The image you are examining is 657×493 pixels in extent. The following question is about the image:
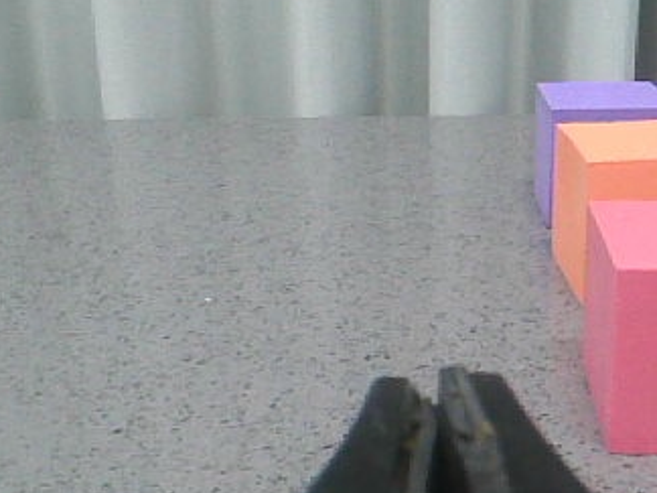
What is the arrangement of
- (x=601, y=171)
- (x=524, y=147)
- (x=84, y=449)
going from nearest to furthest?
(x=84, y=449)
(x=601, y=171)
(x=524, y=147)

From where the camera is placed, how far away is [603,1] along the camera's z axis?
677 mm

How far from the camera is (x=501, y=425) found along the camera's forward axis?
0.102 m

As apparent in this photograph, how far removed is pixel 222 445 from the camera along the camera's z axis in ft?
1.030

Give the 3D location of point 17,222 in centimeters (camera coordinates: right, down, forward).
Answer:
(-15.5, -1.3, 52.1)

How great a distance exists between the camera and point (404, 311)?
0.396 metres

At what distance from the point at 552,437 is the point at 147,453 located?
0.124 metres

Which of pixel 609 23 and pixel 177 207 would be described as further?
pixel 609 23

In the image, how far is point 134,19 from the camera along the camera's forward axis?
0.704m

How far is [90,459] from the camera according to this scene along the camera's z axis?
31.2 cm

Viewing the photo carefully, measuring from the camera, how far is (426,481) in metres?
0.105

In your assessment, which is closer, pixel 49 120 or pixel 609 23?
pixel 609 23

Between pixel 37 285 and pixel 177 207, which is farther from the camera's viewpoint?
pixel 177 207

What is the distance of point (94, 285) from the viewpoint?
1.440 ft

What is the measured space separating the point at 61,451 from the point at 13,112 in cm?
49.1

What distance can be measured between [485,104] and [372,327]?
1.214 ft

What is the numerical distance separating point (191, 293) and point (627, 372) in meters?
0.201

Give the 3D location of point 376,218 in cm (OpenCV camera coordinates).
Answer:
(2.4, -1.4, 50.3)

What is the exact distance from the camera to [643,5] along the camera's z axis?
701 mm

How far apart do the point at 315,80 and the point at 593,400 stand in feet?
1.420

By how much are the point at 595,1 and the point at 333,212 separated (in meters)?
0.291

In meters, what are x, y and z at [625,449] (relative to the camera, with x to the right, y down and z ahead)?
(0.089, 0.061, 0.293)

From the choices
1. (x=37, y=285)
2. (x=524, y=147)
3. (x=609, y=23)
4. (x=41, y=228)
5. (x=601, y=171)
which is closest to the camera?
(x=601, y=171)
